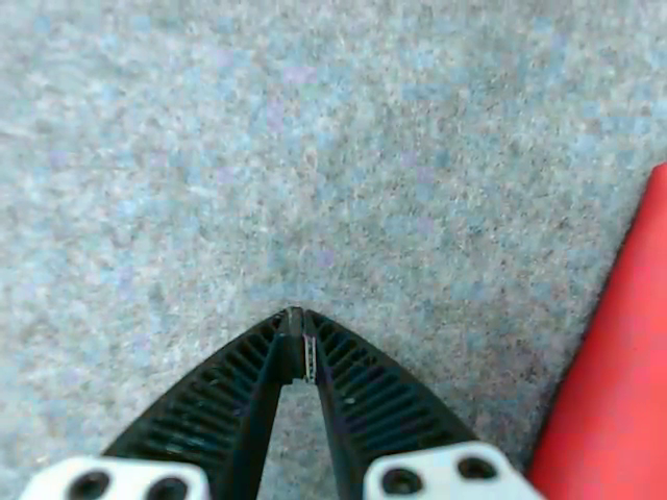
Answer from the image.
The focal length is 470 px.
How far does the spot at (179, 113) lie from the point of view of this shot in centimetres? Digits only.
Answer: 12.2
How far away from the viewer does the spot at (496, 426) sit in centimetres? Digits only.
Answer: 13.8
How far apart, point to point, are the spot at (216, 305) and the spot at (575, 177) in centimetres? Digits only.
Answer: 10.5
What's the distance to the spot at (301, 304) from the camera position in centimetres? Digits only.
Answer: 12.7
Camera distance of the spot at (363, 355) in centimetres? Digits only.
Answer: 10.7
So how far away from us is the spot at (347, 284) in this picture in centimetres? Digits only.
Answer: 12.8
